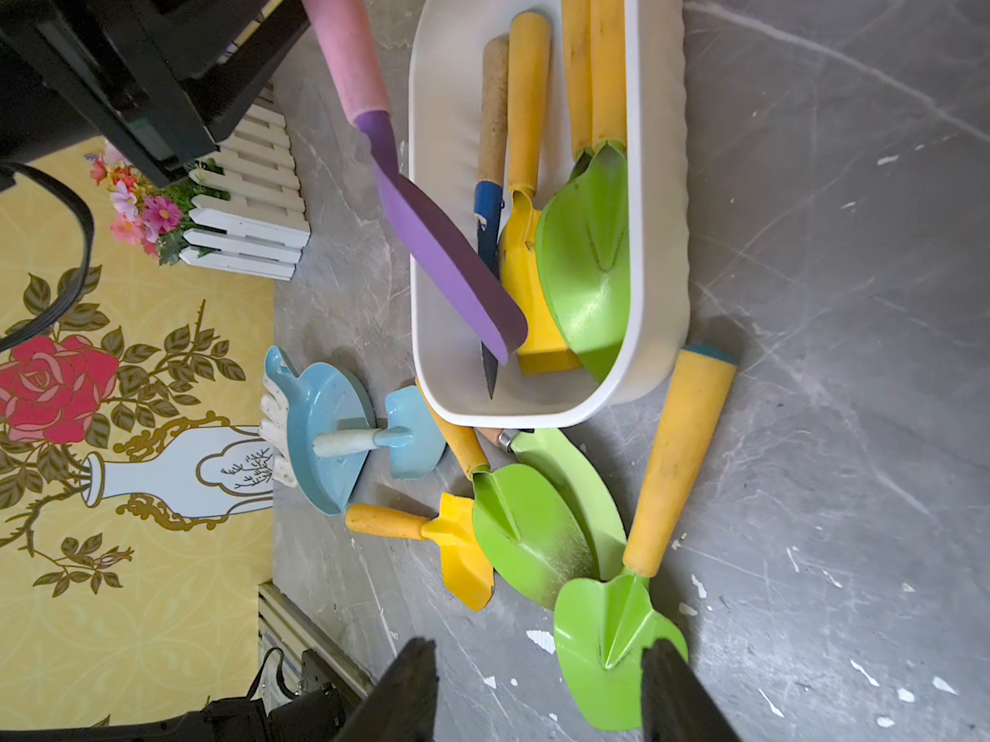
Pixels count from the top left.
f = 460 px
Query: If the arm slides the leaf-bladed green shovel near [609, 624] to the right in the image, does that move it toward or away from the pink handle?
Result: away from
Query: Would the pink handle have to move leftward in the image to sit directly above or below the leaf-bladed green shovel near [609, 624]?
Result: no
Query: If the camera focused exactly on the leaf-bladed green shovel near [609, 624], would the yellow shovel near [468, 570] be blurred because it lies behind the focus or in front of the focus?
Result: behind the focus
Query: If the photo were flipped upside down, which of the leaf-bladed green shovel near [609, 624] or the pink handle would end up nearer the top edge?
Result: the leaf-bladed green shovel
